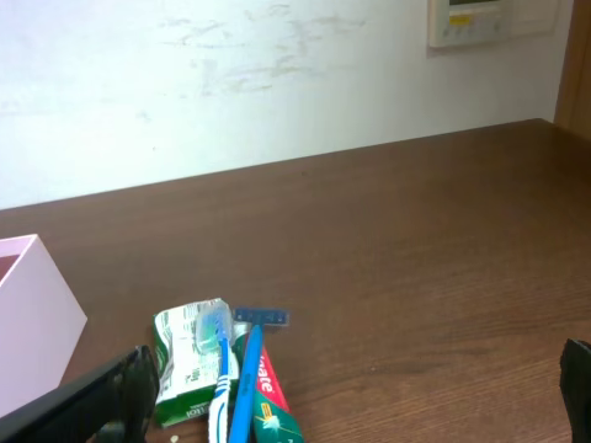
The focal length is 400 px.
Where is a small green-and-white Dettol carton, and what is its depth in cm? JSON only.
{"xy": [187, 368], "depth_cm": 26.7}
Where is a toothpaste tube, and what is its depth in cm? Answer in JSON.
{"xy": [283, 425], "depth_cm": 24.5}
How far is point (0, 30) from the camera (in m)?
0.450
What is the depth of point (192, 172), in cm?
59.5
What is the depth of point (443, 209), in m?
0.475
